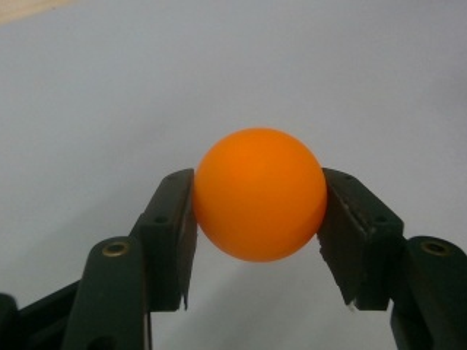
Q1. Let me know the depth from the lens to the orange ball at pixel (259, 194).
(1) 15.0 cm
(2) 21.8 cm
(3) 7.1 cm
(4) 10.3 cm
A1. (3)

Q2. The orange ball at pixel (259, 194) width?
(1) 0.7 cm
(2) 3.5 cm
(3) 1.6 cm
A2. (2)

